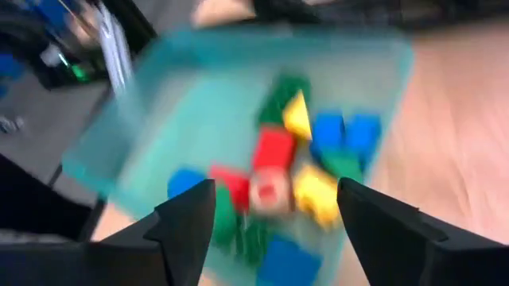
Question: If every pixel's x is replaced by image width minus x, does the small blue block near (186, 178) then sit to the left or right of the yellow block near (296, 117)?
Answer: Right.

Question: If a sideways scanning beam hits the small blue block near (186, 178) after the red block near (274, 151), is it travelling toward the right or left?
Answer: Left.

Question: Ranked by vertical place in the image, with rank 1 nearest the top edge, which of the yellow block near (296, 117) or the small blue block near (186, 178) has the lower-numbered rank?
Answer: The yellow block.

